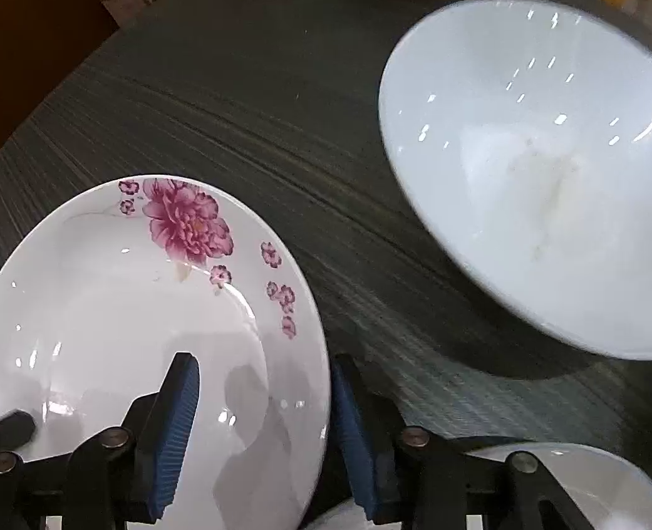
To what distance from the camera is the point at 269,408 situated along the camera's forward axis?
0.439ft

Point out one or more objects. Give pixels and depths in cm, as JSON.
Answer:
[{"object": "large bowl", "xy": [558, 178], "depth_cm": 14.4}, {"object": "big flowered plate", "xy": [113, 341], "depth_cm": 15.4}]

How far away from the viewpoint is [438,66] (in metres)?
0.130

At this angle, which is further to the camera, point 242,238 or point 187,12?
point 187,12

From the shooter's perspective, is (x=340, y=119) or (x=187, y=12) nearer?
(x=340, y=119)

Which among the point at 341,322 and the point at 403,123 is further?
the point at 341,322

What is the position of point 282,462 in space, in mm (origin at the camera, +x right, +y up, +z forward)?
(-13, -68, 120)

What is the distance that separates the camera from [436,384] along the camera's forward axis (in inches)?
5.35

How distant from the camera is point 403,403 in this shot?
0.135 m

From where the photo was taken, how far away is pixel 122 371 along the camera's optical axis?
0.149 metres

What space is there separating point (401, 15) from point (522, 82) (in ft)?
0.397

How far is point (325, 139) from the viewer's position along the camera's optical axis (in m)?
0.185

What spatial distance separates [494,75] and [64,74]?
0.871 meters

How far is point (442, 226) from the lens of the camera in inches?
3.81

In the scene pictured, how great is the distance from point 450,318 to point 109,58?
327 millimetres

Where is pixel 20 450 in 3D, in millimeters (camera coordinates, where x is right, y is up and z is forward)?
(-146, -94, 129)

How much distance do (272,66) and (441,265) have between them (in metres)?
0.157

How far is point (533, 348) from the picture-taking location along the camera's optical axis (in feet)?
0.441
